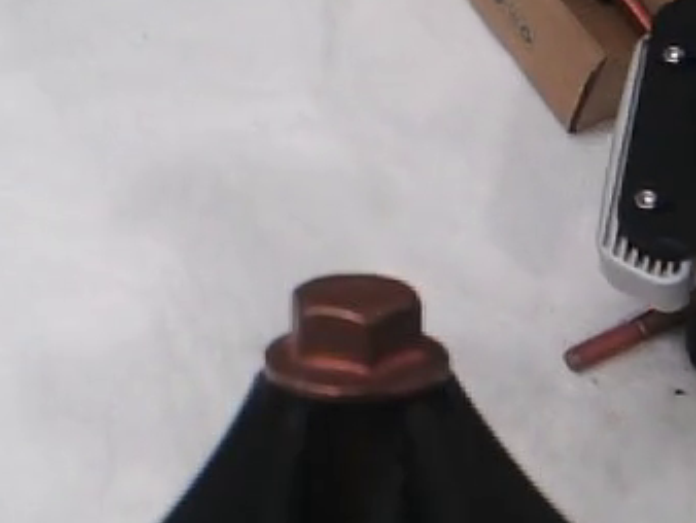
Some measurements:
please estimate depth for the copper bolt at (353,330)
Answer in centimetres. 10.5 centimetres
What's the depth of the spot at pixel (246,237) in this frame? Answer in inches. 15.4 inches
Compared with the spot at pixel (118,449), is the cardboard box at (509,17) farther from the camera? yes
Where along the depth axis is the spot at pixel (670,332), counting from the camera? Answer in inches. 14.9 inches
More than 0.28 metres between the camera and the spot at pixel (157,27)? yes
